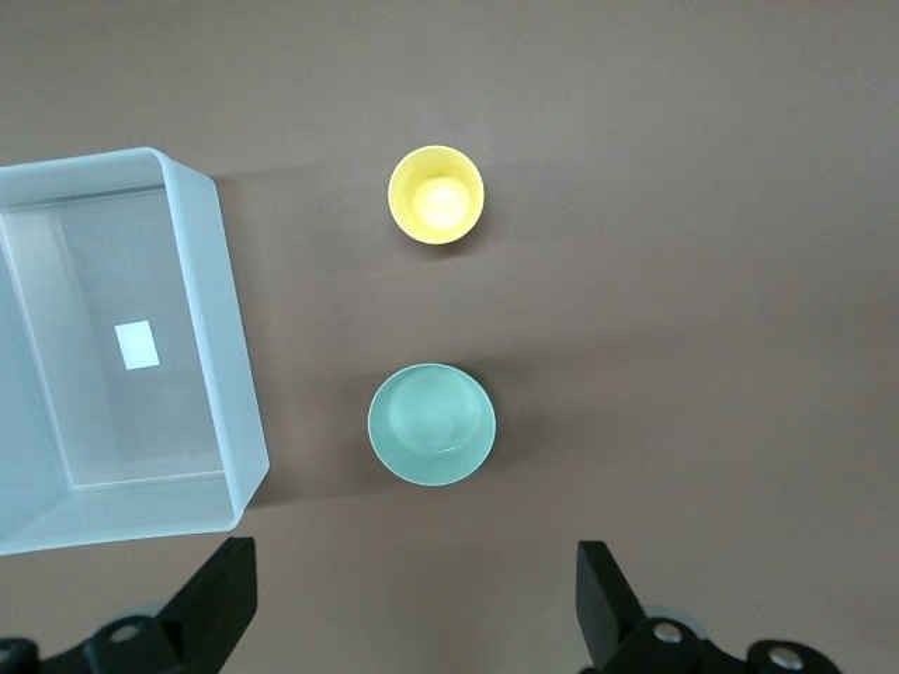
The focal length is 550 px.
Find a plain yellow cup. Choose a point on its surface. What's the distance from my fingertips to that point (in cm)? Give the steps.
Where the fingertips would meet: pixel (419, 548), depth ≈ 16.4 cm
Plain yellow cup: pixel (436, 190), depth ≈ 50.8 cm
Forward = object depth - fingertip depth = 50.8 - 16.4 = 34.4 cm
Right of the fingertips ≈ -0.6 cm
Down from the fingertips ≈ -20.5 cm
Straight-line distance = √(forward² + right² + down²) = √(34.4² + (-0.6)² + (-20.5)²) = 40.0 cm
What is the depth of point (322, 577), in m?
0.592
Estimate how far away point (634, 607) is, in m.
0.116
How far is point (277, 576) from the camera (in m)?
0.593
